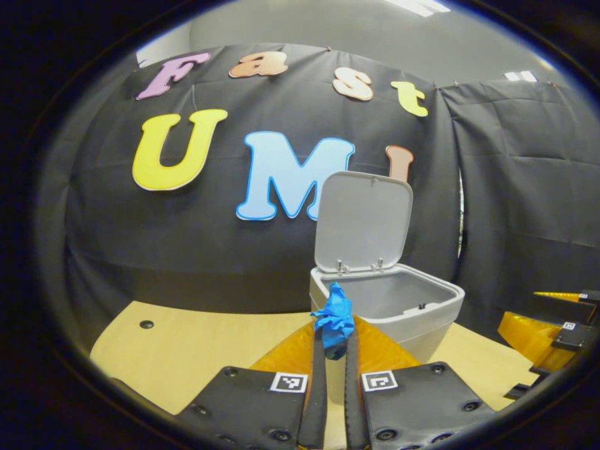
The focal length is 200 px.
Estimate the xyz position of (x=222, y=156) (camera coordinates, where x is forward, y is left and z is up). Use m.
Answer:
(0.583, 0.258, 0.250)

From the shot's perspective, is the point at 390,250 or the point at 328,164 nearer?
the point at 390,250

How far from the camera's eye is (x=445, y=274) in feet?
2.75

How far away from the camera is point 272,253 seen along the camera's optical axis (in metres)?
0.67

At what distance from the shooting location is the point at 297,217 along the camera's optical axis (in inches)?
26.84

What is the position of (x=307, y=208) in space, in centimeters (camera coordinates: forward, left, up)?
(68.7, -2.4, 6.5)

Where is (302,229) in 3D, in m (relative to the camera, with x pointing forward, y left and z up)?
(0.691, -0.007, -0.016)

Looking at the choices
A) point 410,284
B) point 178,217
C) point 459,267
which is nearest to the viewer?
point 410,284

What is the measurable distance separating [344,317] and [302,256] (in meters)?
0.59

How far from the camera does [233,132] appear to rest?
1.912 feet

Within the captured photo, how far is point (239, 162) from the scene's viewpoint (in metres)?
0.60

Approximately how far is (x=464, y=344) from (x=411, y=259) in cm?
53.0

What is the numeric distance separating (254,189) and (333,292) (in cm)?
53.8

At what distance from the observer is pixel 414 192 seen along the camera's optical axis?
815 millimetres

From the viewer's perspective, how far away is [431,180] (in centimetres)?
82.5

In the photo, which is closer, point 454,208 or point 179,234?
point 179,234

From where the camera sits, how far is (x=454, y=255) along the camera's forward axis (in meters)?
0.84

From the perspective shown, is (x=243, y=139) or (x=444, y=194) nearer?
(x=243, y=139)

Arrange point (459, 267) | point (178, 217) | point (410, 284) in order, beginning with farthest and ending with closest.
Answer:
point (459, 267), point (178, 217), point (410, 284)

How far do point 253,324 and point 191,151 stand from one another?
26.38 inches

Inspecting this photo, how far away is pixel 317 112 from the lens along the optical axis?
658 millimetres

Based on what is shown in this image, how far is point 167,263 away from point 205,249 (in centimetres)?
16.4

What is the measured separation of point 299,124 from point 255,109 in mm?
178
